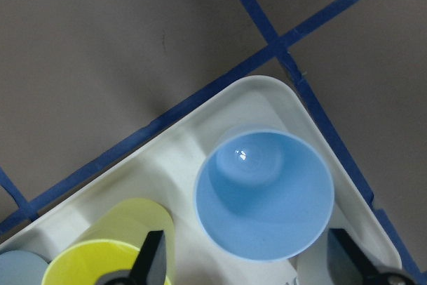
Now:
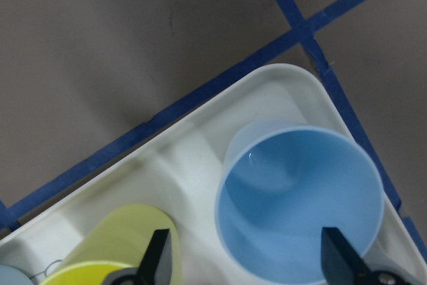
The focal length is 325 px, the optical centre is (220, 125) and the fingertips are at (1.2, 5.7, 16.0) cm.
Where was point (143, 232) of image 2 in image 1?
[142, 221]
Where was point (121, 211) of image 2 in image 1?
[124, 204]
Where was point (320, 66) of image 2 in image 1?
[294, 76]
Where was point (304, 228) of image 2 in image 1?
[277, 216]
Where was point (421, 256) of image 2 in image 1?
[392, 244]
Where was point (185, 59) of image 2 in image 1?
[176, 73]
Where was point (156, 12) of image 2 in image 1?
[151, 34]
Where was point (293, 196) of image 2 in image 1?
[269, 189]
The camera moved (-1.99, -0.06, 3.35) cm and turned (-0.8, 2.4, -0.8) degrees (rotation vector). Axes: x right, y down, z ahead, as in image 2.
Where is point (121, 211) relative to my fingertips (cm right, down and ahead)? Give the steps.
Same point in image 1: (124, 204)
Lens distortion: small
Without the rotation = (124, 204) rotated by (0.8, -2.4, 0.8) degrees = (108, 199)
Parallax in x = 108 - 121 = -13 px
Pixels from centre = 108 - 220 = -112 px
Depth = (focal length · move right - pixels from centre · move ahead) / parallax = (325 · (-1.99) - (-112) · 3.35) / (-13) = (-646.75 - (-375.2)) / (-13) = -271.55 / (-13) = 20.9 cm
Right of the camera = (x - centre x) · depth / focal length = (121 - 220) · 20.9 / 325 = -6.4 cm
Down from the camera = (y - centre y) · depth / focal length = (211 - 125) · 20.9 / 325 = 5.5 cm
Offset = (right, down, depth) - fingertips = (-6.4, 5.5, 20.9) - (1.2, 5.7, 16.0) = (-7.6, -0.2, 4.9) cm
Is that point where the fingertips would close? no
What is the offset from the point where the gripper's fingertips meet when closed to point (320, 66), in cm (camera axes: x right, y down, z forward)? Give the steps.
Same point in image 1: (294, 76)
Lens distortion: small
Without the rotation = (294, 76) rotated by (0.8, -2.4, 0.8) degrees = (281, 73)
Parallax in x = 281 - 320 = -39 px
Pixels from centre = 281 - 220 = 61 px
Depth = (focal length · move right - pixels from centre · move ahead) / parallax = (325 · (-1.99) - 61 · 3.35) / (-39) = (-646.75 - 204.35) / (-39) = -851.1 / (-39) = 21.8 cm
Right of the camera = (x - centre x) · depth / focal length = (320 - 220) · 21.8 / 325 = 6.7 cm
Down from the camera = (y - centre y) · depth / focal length = (66 - 125) · 21.8 / 325 = -4.0 cm
Offset = (right, down, depth) - fingertips = (6.7, -4.0, 21.8) - (1.2, 5.7, 16.0) = (5.5, -9.7, 5.8) cm
Is that point where the fingertips would close? no
